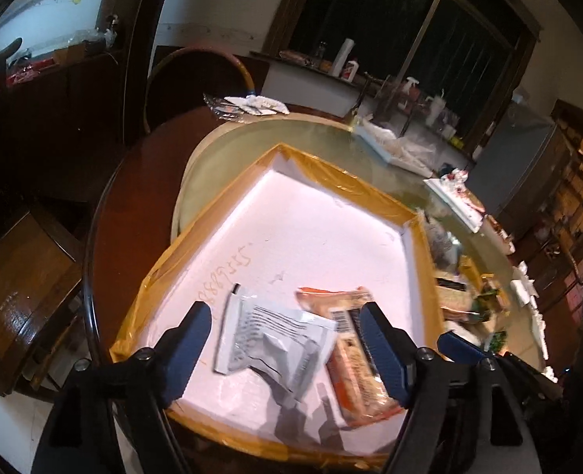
the spot at (229, 279) or the spot at (331, 110) nearer to camera
Use a full sentence.

Of the spot at (331, 110) and the spot at (229, 279), the one nearer the lens is the spot at (229, 279).

The spot at (439, 101) or the spot at (492, 254), which one's closer? Use a full sentence.

Between the spot at (492, 254) and the spot at (439, 101), the one that comes first in depth is the spot at (492, 254).

From where the camera stands, is the spot at (372, 346) or the spot at (393, 51) closer? Use a full sentence.

From the camera's viewpoint, the closer of the spot at (372, 346) and the spot at (393, 51) is the spot at (372, 346).

Depth to the spot at (336, 431), please. Use a full sentence.

The spot at (336, 431) appears at a camera distance of 126 millimetres.

The spot at (372, 346) is how far from the spot at (393, 51)? Use a full sentence.

Measured point to point, the spot at (393, 51) and the spot at (372, 346) are 1833 millimetres apart.

What is the distance between the spot at (439, 101) and the spot at (492, 254), measured point to point? Use a full sentence.

From the spot at (439, 101) to the spot at (492, 254) it is 1391 millimetres.

